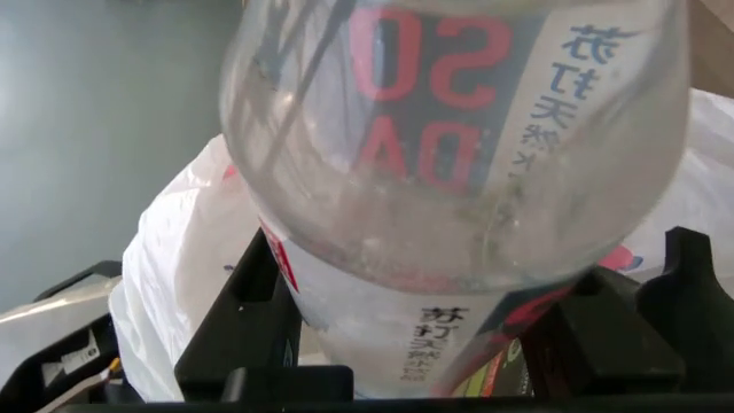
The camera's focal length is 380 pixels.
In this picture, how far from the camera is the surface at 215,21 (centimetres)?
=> Its depth is about 150.7 cm.
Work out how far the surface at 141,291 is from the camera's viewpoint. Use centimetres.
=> About 16.9 cm.
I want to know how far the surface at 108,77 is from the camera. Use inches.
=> It's about 53.2 in away.
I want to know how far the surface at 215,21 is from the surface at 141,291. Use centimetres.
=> Straight line: 163.2 cm.
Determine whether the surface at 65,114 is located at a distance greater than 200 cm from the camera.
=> No
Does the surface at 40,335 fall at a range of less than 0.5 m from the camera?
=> No
